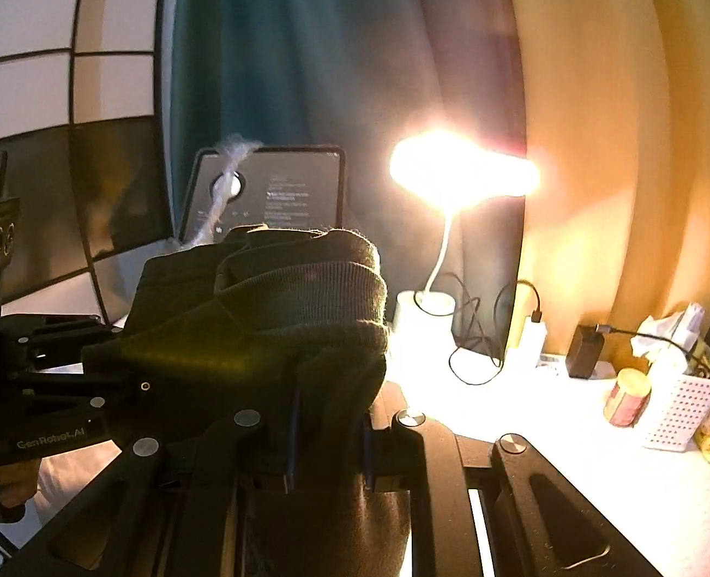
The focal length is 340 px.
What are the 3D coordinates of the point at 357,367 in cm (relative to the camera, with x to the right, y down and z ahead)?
(0.1, 2.2, 9.1)

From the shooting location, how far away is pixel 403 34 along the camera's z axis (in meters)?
0.307

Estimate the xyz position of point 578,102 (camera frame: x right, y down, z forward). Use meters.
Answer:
(0.256, -0.199, 0.271)

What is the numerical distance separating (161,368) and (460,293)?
1.436ft

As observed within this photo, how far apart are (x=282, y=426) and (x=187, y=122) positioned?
0.576 m

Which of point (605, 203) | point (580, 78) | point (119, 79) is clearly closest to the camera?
point (580, 78)

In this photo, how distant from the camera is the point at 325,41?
380 millimetres

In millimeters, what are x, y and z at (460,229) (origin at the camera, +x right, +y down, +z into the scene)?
(145, -79, 440)

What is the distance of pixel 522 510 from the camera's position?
0.158 feet

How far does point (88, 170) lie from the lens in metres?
0.382

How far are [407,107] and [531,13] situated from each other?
205 millimetres

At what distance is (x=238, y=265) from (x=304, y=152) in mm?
408

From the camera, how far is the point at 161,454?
6.0 cm

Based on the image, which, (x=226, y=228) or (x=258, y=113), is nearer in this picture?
(x=226, y=228)

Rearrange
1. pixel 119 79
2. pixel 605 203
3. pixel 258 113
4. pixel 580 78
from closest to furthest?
pixel 580 78 → pixel 605 203 → pixel 119 79 → pixel 258 113

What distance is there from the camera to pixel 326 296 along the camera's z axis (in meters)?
0.096

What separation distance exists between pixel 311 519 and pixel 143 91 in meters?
0.649

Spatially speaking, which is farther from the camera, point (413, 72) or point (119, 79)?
point (119, 79)

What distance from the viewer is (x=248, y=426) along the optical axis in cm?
7.3

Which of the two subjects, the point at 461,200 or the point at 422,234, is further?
the point at 422,234

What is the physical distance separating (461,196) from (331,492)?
1.021 feet

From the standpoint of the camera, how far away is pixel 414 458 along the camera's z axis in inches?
2.76

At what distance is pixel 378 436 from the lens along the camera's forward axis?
76 mm
